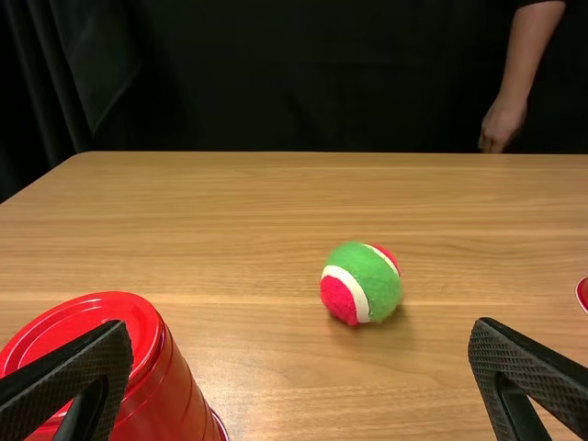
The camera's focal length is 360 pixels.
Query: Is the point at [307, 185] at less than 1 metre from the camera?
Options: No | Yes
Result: Yes
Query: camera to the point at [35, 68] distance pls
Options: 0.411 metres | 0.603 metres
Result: 0.603 metres
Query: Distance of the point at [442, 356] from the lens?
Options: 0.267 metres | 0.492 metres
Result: 0.267 metres
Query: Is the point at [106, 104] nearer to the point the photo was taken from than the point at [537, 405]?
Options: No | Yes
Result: No
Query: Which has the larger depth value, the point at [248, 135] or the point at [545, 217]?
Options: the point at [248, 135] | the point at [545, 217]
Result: the point at [248, 135]
